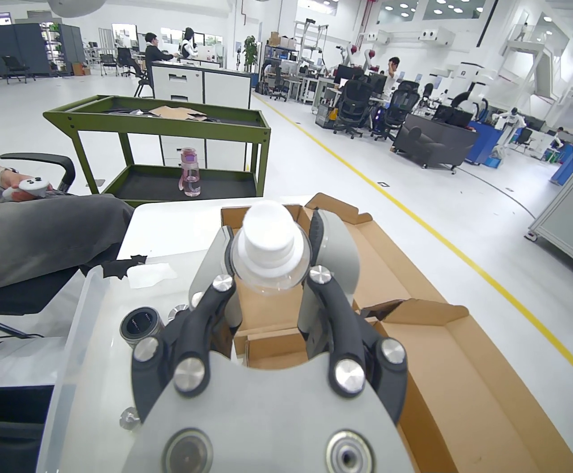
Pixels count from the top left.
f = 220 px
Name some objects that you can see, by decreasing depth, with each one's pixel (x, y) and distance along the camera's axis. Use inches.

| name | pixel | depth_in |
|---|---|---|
| black office chair | [280, 90] | 226.7 |
| green potted plant | [250, 53] | 224.3 |
| brown cardboard box | [275, 39] | 219.2 |
| black office chair | [106, 60] | 205.5 |
| black office chair | [124, 58] | 197.4 |
| black office chair | [353, 106] | 150.5 |
| black office chair | [403, 101] | 145.2 |
| white cabinet | [174, 81] | 59.7 |
| green utility cart | [136, 185] | 39.8 |
| pink water bottle | [189, 182] | 38.5 |
| brown cardboard box | [466, 410] | 10.9 |

